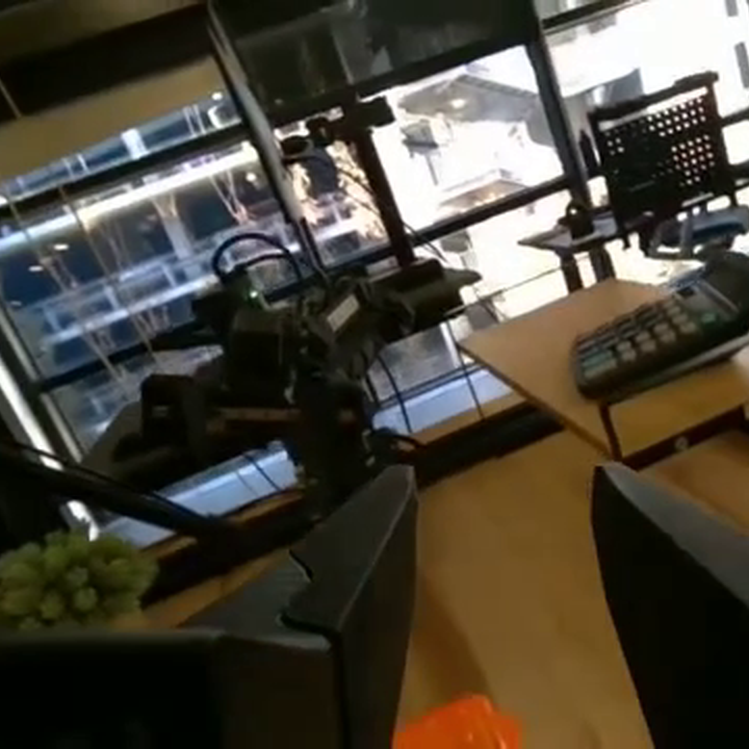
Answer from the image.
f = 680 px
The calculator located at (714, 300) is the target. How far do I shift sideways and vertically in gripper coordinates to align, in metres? Right by 0.167 metres; down by 0.056 metres
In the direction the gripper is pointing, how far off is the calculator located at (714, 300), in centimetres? Approximately 35.4 centimetres
